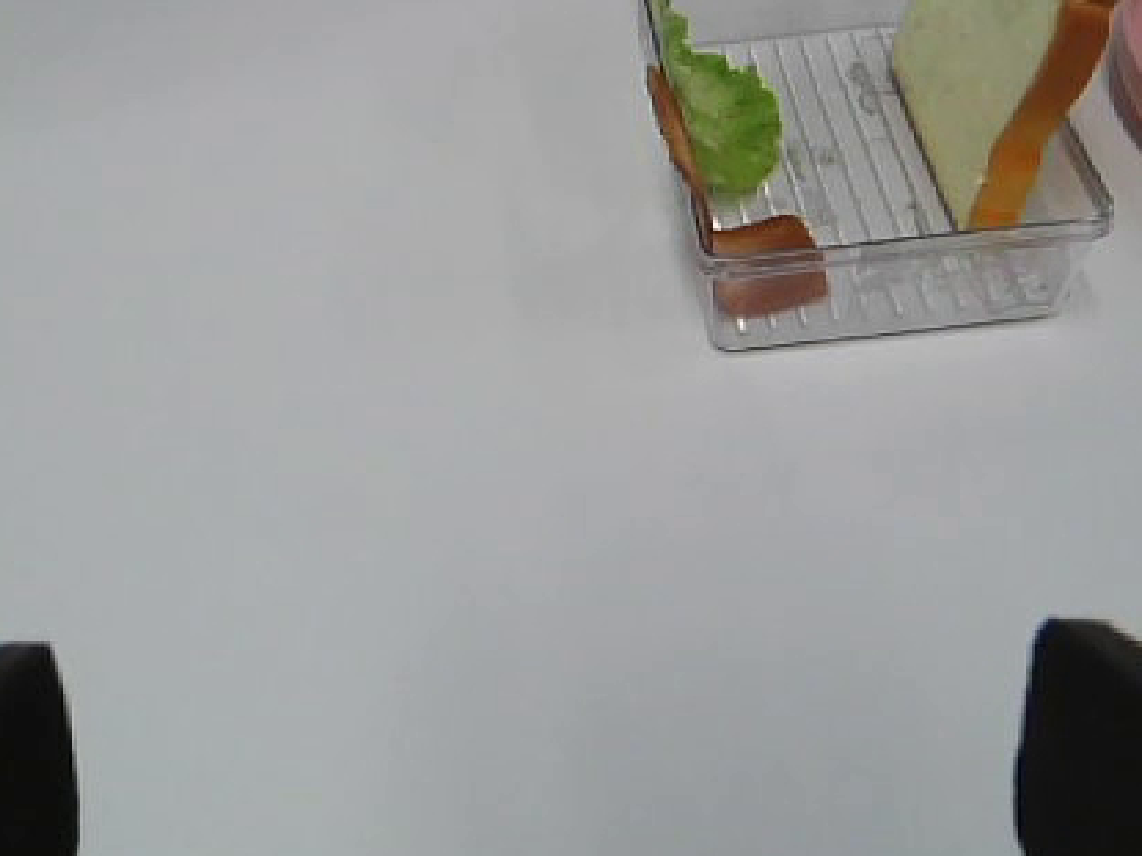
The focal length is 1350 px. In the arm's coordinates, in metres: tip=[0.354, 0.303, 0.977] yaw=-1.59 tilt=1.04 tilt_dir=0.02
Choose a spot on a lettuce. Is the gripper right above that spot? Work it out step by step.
Lettuce: at (719, 111)
Where the gripper would land: below the picture
Gap right in the picture: about 0.060 m
Gap up in the picture: about 0.328 m
Picture right, in the arm's axes = (cos(yaw), sin(yaw)) = (cos(-1.59), sin(-1.59)) = (-0.019, -1.000)
Picture up, in the arm's axes = (-sin(yaw), cos(yaw)) = (1.000, -0.019)
Move = gap right * picture right + gap up * picture up = 0.060 * (-0.019, -1.000) + 0.328 * (1.000, -0.019) = (0.327, -0.066) m
Target = tip + move = (0.354, 0.303) + (0.327, -0.066) = (0.681, 0.237) m
Length of the move = sqrt(0.327^2 + (-0.066)^2) = 0.334 m
Lined up (within 0.02 m)? 0.334 >= 0.02, so no
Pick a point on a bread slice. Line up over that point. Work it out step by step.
Bread slice: at (1014, 4)
Where the gripper would land: below the picture
Gap right in the picture: about 0.154 m
Gap up in the picture: about 0.325 m
Picture right, in the arm's axes = (cos(yaw), sin(yaw)) = (cos(-1.59), sin(-1.59)) = (-0.019, -1.000)
Picture up, in the arm's axes = (-sin(yaw), cos(yaw)) = (1.000, -0.019)
Move = gap right * picture right + gap up * picture up = 0.154 * (-0.019, -1.000) + 0.325 * (1.000, -0.019) = (0.322, -0.160) m
Target = tip + move = (0.354, 0.303) + (0.322, -0.160) = (0.676, 0.143) m
Length of the move = sqrt(0.322^2 + (-0.160)^2) = 0.360 m
Lined up before moving (within 0.02 m)? 0.360 >= 0.02, so no
